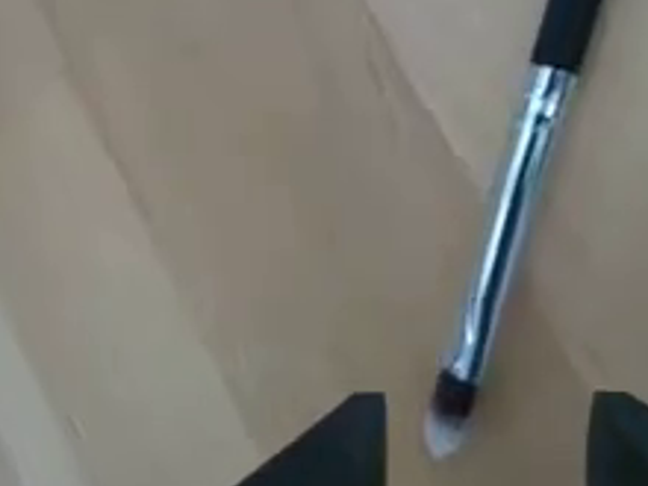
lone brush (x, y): <549, 66>
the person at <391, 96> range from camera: can't see any person
